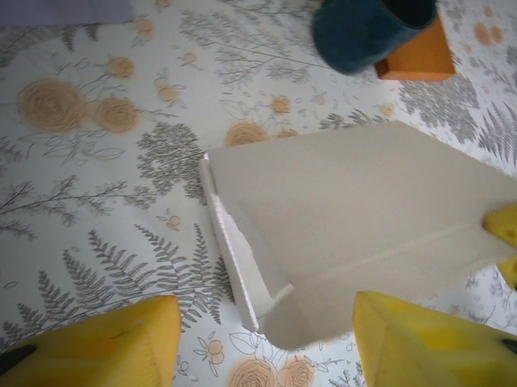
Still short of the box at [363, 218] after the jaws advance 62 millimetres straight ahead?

yes

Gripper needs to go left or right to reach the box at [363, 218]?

right

